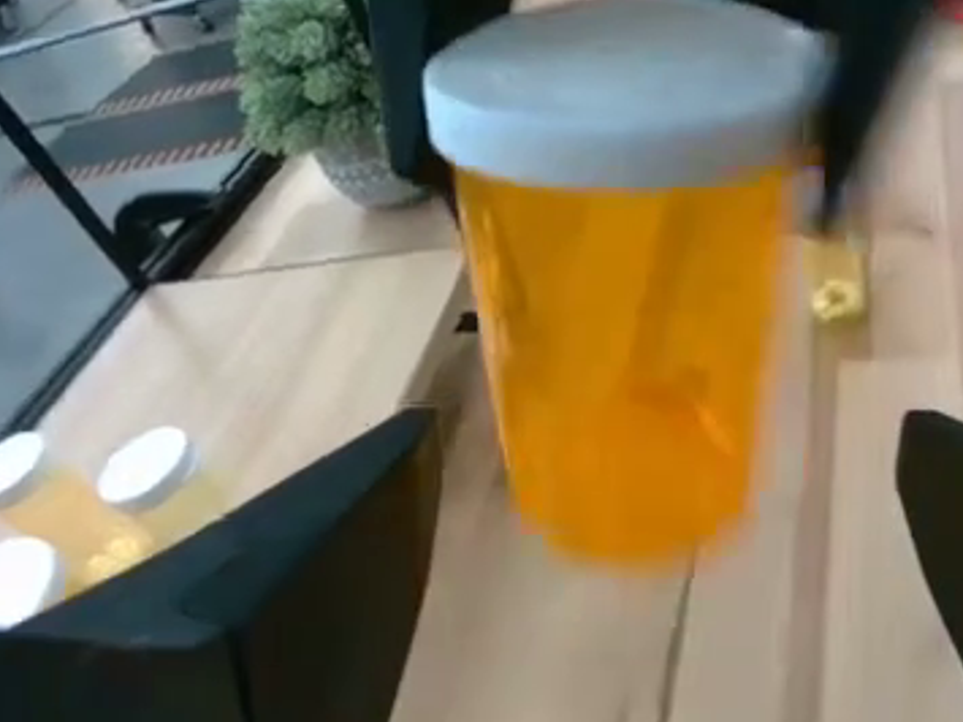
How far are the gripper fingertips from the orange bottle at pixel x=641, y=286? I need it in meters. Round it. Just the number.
0.03
